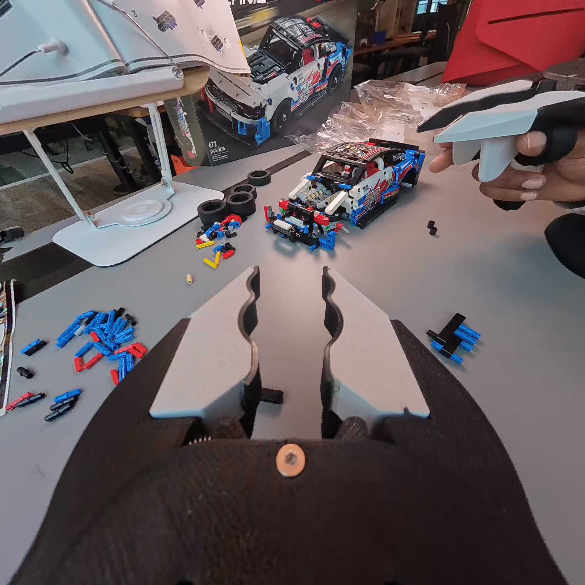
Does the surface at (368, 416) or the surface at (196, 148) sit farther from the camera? The surface at (196, 148).
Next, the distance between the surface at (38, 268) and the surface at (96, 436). 39.0 cm.
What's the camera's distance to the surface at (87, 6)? 24.0 cm.
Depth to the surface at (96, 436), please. 5.8 cm.
